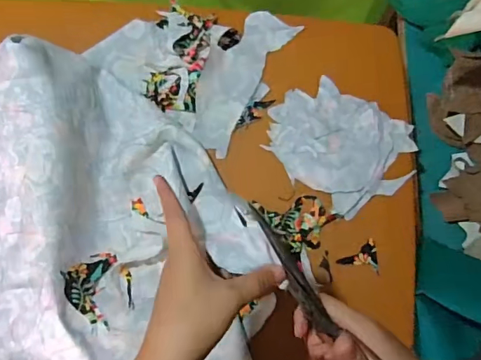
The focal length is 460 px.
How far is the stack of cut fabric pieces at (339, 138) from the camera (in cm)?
59.0
